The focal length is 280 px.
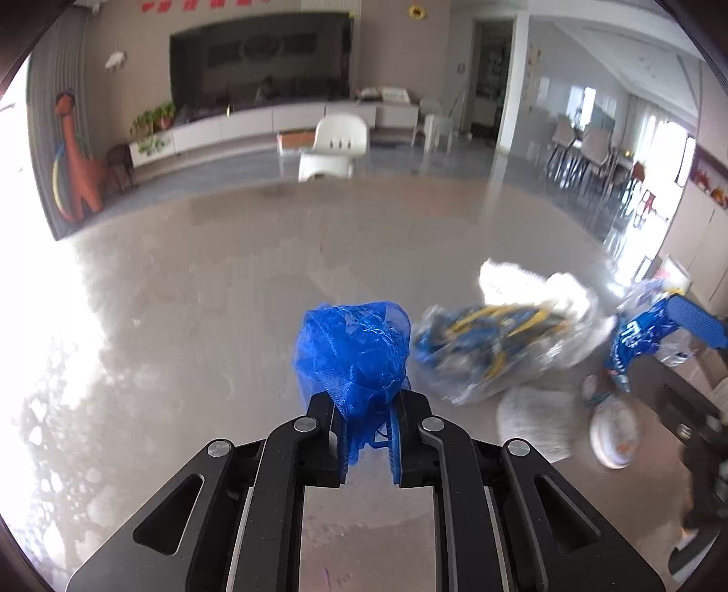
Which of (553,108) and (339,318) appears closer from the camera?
(339,318)

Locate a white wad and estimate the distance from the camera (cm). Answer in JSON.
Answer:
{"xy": [514, 283], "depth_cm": 23.0}

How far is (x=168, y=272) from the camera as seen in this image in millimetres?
236

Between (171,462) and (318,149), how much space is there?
1.423 meters

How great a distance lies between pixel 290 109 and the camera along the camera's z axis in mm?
1864

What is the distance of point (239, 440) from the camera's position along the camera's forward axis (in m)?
0.133

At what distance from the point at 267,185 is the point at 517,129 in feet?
12.372

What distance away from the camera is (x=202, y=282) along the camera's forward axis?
0.227 metres

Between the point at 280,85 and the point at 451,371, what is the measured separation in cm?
261.1

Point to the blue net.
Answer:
[353,355]

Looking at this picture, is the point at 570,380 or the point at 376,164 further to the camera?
the point at 376,164

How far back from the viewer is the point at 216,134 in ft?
5.882

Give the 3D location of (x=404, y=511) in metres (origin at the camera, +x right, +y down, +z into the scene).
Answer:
(0.020, 0.103, 0.111)

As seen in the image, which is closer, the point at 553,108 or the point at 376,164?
the point at 376,164

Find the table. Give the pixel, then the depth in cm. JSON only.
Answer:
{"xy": [205, 283], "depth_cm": 22.6}

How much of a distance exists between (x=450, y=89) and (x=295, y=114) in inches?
111.76

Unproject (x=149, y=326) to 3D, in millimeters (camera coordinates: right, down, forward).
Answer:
(-182, 18, 185)

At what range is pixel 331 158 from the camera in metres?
1.092

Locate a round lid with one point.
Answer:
(614, 433)

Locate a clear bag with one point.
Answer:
(492, 351)

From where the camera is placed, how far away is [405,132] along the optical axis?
2.381 m

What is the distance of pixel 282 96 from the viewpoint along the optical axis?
6.011 feet
